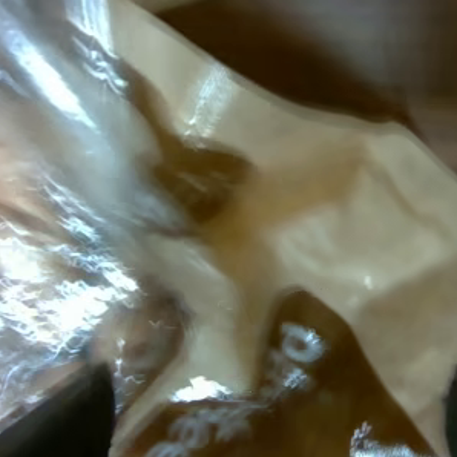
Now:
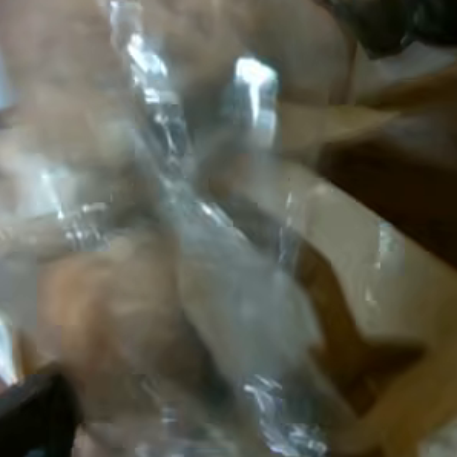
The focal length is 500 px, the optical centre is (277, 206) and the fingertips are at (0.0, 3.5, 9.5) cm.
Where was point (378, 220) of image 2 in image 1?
[210, 59]
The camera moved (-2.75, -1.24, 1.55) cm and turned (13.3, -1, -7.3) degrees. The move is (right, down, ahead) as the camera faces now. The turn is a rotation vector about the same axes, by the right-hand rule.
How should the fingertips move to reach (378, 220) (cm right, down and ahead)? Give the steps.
In image 1: (210, 59)
Lens distortion: small
With the camera's turn undone = (210, 59) rotated by (-13.3, 1, 7.3) degrees = (233, 173)
Disparity in x = 233 - 378 = -145 px
Pixels from centre = 233 - 277 = -44 px
Depth = (focal length · move right - pixels from centre · move ahead) / disparity = (500 · (-2.75) - (-44) · 1.55) / (-145) = (-1375 - (-68.2)) / (-145) = -1306.8 / (-145) = 9.0 cm
Right of the camera = (x - centre x) · depth / focal length = (378 - 277) · 9.0 / 500 = 1.8 cm
Down from the camera = (y - centre y) · depth / focal length = (220 - 206) · 9.0 / 500 = 0.3 cm
From the fingertips = (right, down, depth) - fingertips = (1.8, 0.3, 9.0) - (0.0, 3.5, 9.5) = (1.8, -3.2, -0.5) cm
If I closed now, would that point be between the fingertips? no
